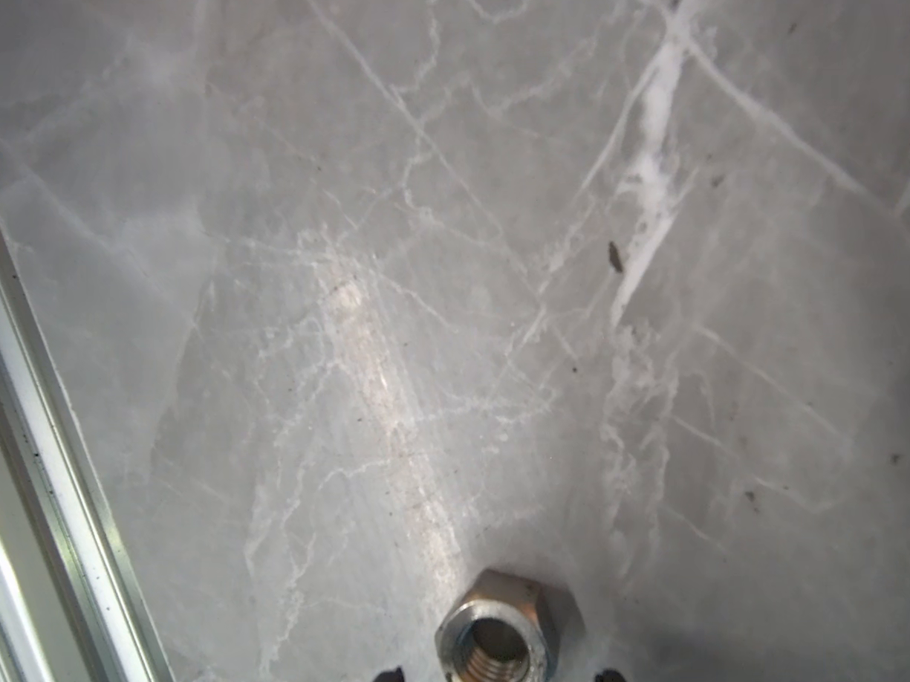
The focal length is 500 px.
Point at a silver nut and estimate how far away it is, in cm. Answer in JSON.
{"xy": [496, 640], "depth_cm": 11.6}
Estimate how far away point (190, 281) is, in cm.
12.7
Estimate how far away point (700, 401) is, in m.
0.10
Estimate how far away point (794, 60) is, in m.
0.09
